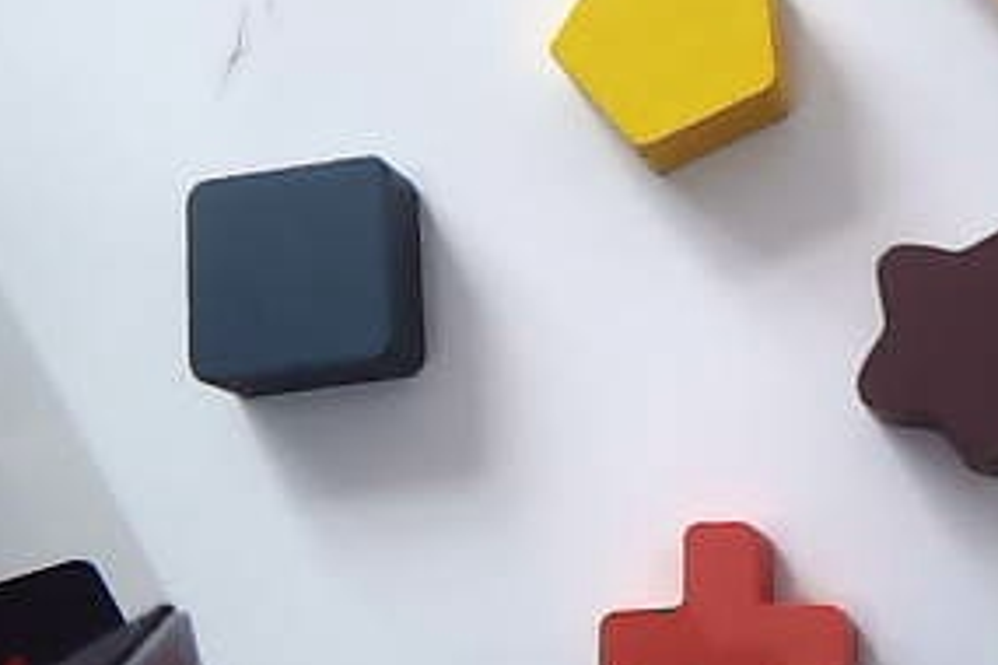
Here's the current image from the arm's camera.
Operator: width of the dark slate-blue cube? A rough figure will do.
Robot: 36 millimetres.
